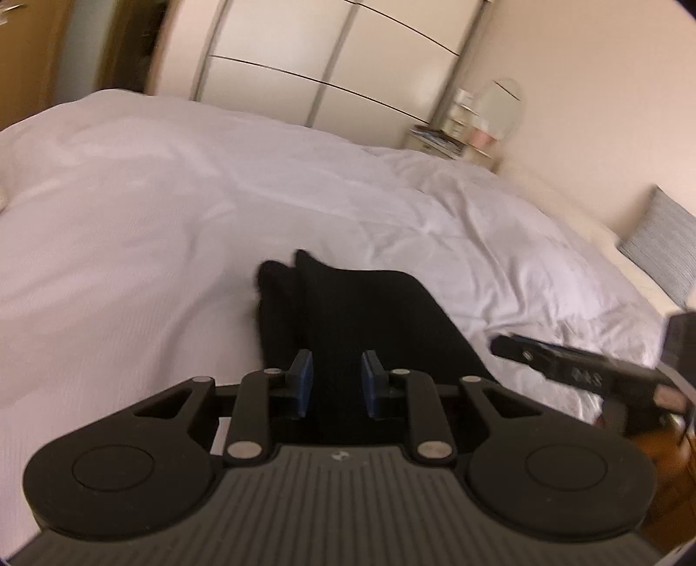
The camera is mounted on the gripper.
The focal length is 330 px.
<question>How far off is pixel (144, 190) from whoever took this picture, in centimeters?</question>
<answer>34.8cm</answer>
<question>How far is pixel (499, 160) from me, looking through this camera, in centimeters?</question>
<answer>165.7cm</answer>
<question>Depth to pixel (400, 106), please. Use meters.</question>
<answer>1.947m</answer>
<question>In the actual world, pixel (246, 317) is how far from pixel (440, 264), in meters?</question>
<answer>0.393m</answer>
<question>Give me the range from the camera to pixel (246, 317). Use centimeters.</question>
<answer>27.4cm</answer>
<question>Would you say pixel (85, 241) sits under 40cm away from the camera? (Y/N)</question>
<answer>Y</answer>
